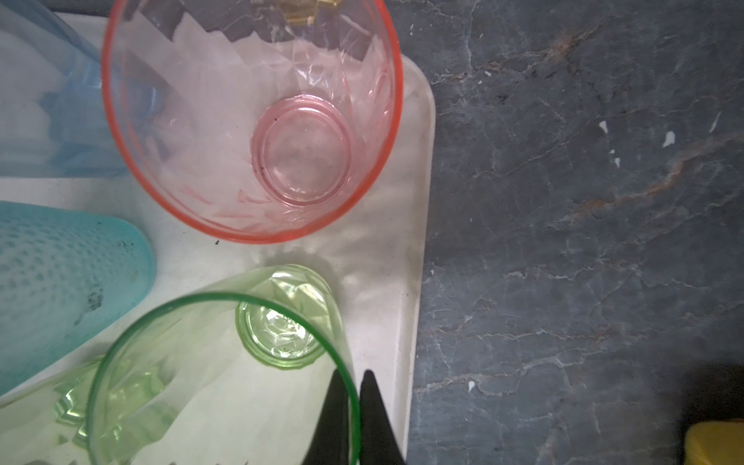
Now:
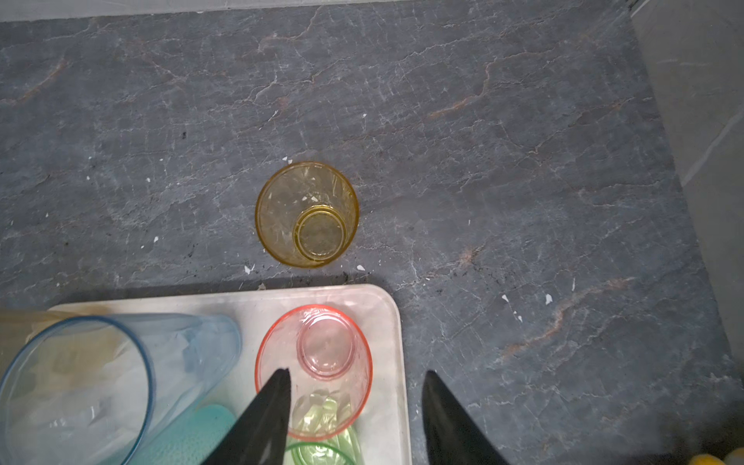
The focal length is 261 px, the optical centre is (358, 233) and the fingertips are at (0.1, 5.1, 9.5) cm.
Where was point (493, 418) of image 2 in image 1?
[539, 295]
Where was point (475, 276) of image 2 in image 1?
[566, 82]
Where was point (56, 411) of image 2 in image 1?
out of view
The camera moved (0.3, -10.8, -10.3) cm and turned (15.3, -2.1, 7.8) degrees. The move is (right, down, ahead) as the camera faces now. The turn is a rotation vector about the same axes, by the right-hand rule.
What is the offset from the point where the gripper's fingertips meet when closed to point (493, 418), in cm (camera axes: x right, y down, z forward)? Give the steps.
Match in image 1: (539, 295)
Lens distortion: small
Corrected for the turn = (539, 295) rotated by (-15.3, 2.1, -7.8) degrees = (585, 348)
Shift in x = 585 - 493 = 92 px
Pixels from centre = 585 - 358 = 227 px
Depth = (focal length · move right - pixels from centre · move ahead) / shift = (261 · 0.3 - 227 · (-10.3)) / 92 = (78.3 - (-2338.1)) / 92 = 2416.4 / 92 = 26.3 cm
Right of the camera ≈ 13.7 cm
Down from the camera ≈ 17.4 cm
Offset = (right, down, depth) - fingertips = (13.7, 17.4, 26.3) - (0.1, 5.1, 9.5) = (13.6, 12.3, 16.8) cm
Between the fingers? no
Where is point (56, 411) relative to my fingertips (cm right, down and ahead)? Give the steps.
Match in image 1: out of view, so can't triangulate
Depth ≈ 15.6 cm
Right of the camera ≈ -18.1 cm
Down from the camera ≈ 10.0 cm
Offset = (right, down, depth) - fingertips = (-18.1, 10.0, 15.6) - (0.1, 5.1, 9.5) = (-18.2, 4.9, 6.1) cm
Between the fingers? no
